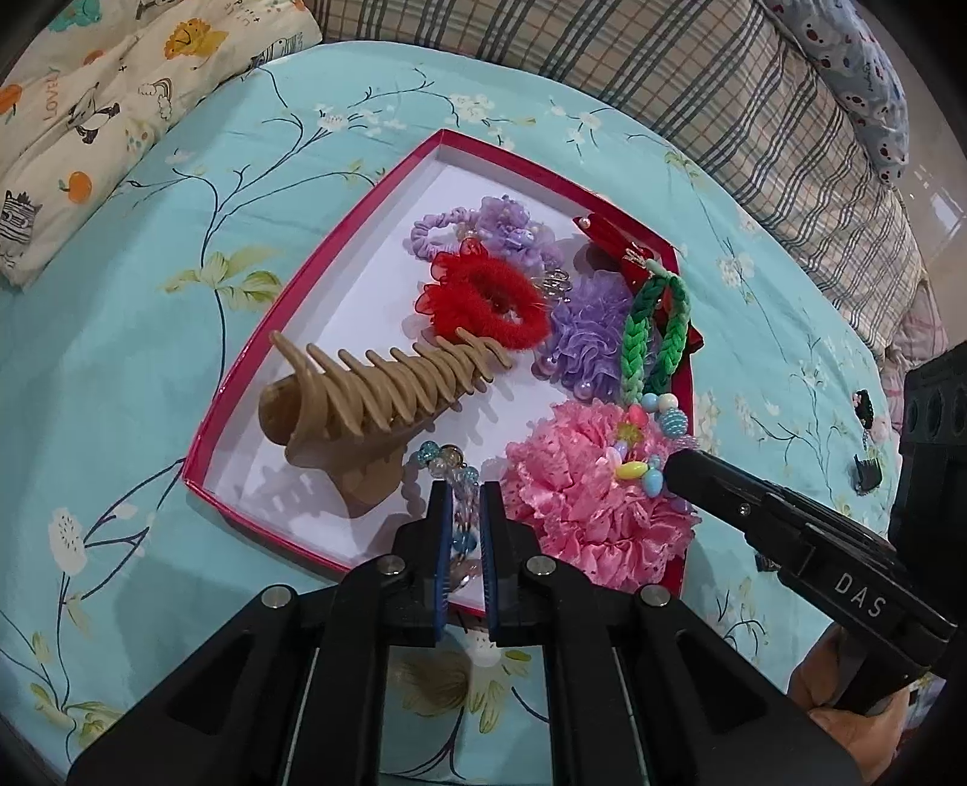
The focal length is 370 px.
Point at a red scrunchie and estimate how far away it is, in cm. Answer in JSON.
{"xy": [483, 302], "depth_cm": 17.6}
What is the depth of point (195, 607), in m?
0.098
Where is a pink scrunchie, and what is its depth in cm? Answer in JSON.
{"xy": [579, 502], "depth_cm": 13.4}
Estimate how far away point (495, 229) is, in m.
0.189
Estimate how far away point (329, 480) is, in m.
0.141
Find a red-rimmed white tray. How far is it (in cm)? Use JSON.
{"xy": [315, 283], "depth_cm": 16.0}
